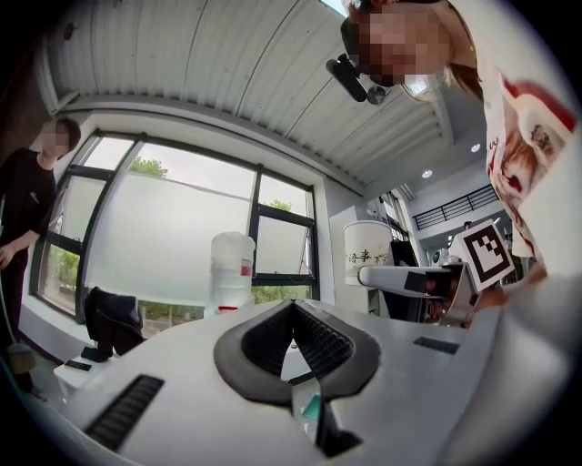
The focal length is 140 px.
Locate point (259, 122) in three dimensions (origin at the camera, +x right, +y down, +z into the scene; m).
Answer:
(-0.434, -1.483, 1.531)

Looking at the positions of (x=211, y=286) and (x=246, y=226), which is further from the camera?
(x=246, y=226)

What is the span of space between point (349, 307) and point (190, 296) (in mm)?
1584

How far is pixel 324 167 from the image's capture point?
2.07m

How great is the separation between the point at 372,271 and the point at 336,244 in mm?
1551

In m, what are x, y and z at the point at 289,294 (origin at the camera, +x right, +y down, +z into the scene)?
(-0.028, 0.783, 1.636)

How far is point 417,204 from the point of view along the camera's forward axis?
5.69 meters

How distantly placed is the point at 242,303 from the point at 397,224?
6242 millimetres

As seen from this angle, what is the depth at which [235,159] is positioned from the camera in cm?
170.2

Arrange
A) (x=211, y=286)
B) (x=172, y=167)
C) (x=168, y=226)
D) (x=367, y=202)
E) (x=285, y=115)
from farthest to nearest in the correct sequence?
(x=367, y=202), (x=285, y=115), (x=172, y=167), (x=168, y=226), (x=211, y=286)

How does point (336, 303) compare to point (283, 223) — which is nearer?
point (336, 303)

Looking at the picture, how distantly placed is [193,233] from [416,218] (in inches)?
351.85

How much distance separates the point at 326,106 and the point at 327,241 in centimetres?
174.6

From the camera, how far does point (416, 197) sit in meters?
5.71

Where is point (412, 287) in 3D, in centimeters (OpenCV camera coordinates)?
(12.2, 5.6, 10.7)

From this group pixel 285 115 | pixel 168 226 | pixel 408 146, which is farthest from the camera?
pixel 408 146

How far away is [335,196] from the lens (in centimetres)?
214.3

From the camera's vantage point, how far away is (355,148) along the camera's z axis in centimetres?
192.4

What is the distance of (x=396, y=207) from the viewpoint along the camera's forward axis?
18.703 feet

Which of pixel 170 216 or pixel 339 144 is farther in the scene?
pixel 339 144

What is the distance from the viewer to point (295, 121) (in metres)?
1.54

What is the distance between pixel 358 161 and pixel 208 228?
258.2 centimetres

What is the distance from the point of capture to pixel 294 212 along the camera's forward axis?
204.3cm
